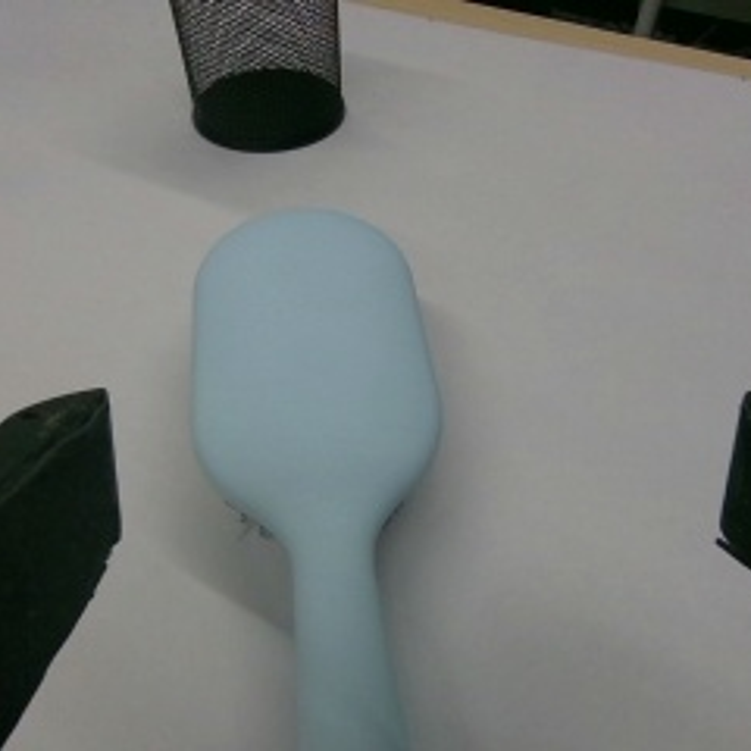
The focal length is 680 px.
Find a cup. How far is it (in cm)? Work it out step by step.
Pixel: (264, 64)
Endpoints: (189, 76), (339, 76)
Span in the image = 339 - 189 = 150 px
Real span ≈ 7.4 cm
Depth = focal length · real span / span in the image = 680 · 7.4 / 150 = 33.5 cm
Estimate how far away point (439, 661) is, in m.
0.178
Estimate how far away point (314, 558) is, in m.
0.163
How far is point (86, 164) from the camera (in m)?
0.339
